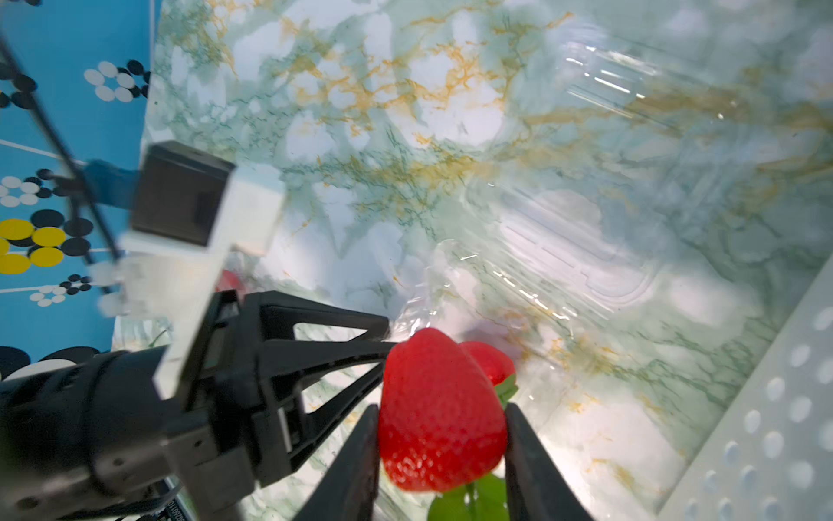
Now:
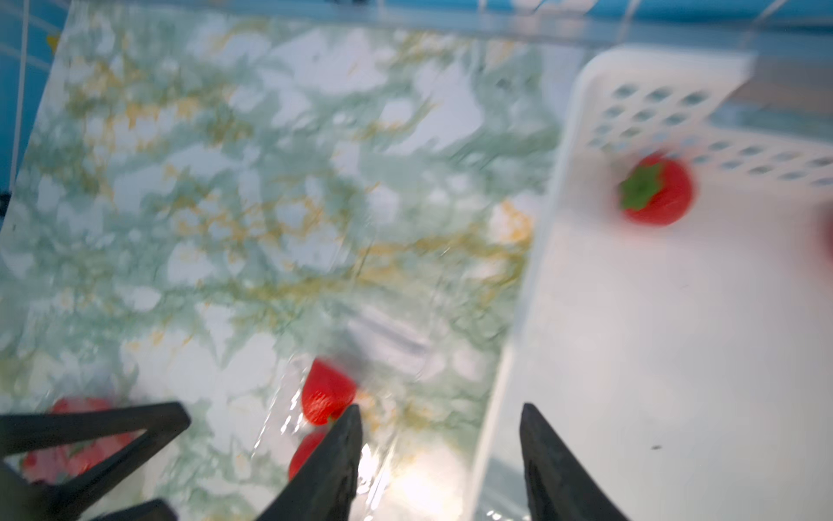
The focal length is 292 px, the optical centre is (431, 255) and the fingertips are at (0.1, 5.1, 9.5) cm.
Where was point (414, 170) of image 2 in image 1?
out of view
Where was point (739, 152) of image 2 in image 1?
out of view
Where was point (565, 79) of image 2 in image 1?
out of view
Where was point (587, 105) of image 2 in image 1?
out of view
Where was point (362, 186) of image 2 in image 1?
[542, 18]
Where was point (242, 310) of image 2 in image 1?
[364, 194]
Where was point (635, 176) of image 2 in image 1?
out of view
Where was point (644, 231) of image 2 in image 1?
out of view
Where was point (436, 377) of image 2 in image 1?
[635, 309]
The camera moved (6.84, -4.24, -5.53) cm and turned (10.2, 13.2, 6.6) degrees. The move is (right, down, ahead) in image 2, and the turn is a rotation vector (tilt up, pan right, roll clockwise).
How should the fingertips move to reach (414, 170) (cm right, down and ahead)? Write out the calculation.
Same point in image 1: out of view, so can't triangulate
Depth ≈ 23.9 cm
Right of the camera ≈ -1.4 cm
Down from the camera ≈ -6.5 cm
From the fingertips = (right, down, depth) − fingertips = (-1.4, -6.5, 23.9) − (0.1, 5.1, 9.5) = (-1.5, -11.6, 14.4) cm
Is that point where the fingertips would close? no
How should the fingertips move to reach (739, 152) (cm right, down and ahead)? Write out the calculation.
Same point in image 1: out of view, so can't triangulate
Depth ≈ 16.0 cm
Right of the camera ≈ 16.9 cm
Down from the camera ≈ -5.3 cm
From the fingertips = (right, down, depth) − fingertips = (16.9, -5.3, 16.0) − (0.1, 5.1, 9.5) = (16.8, -10.4, 6.5) cm
Is that point where the fingertips would close? no
